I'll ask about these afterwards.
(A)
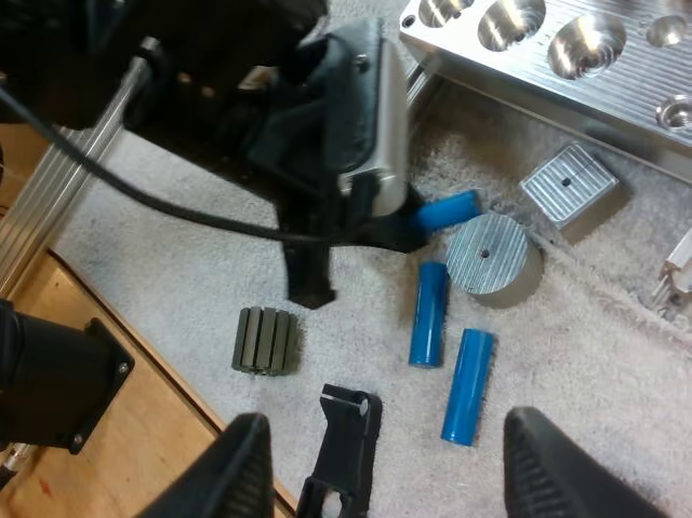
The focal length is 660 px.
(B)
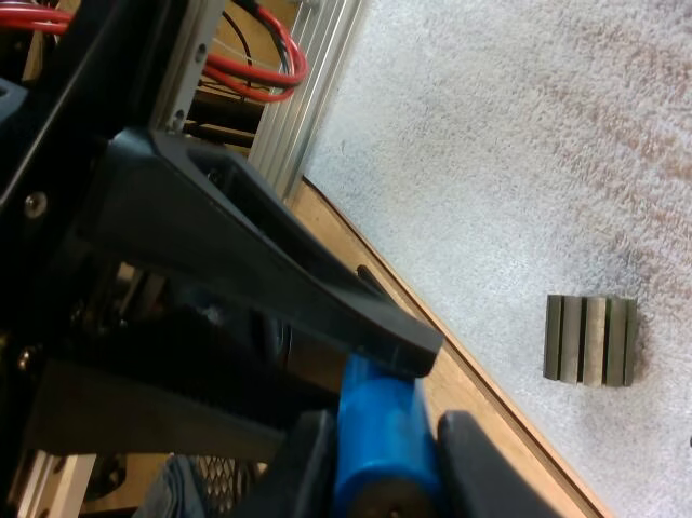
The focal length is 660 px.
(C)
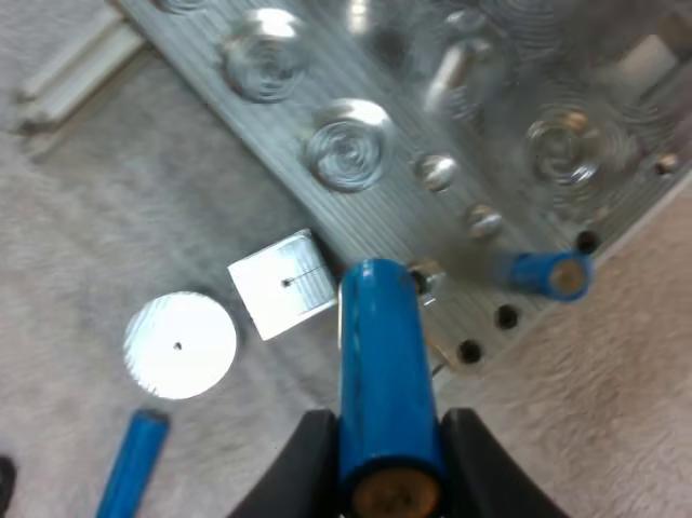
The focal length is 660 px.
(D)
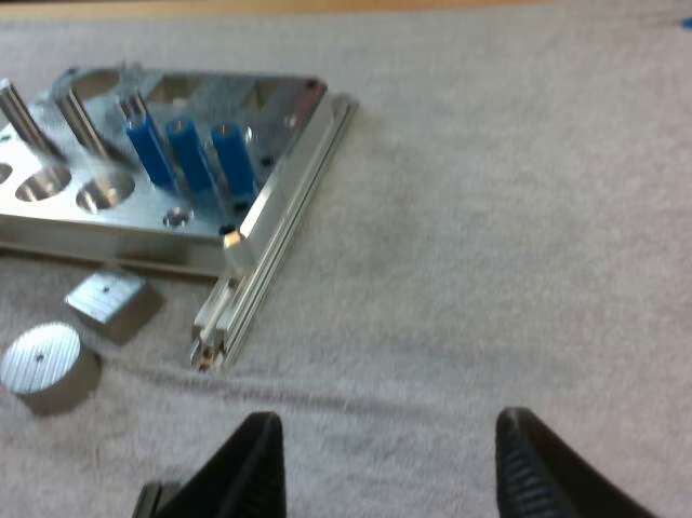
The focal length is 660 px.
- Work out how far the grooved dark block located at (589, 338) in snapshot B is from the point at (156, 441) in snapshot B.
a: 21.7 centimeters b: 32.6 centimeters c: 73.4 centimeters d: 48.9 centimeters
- a: 21.7 centimeters
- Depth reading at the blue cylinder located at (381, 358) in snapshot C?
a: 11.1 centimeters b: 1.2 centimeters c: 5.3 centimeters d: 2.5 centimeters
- a: 11.1 centimeters
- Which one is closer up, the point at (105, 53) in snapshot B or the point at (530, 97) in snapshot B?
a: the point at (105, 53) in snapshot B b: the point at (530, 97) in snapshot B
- a: the point at (105, 53) in snapshot B
